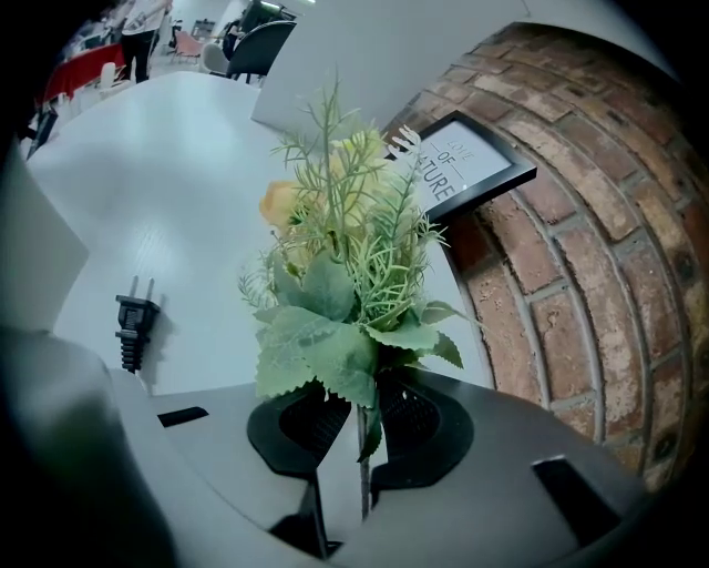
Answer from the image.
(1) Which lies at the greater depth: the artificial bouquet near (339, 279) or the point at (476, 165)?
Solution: I'd go with the point at (476, 165).
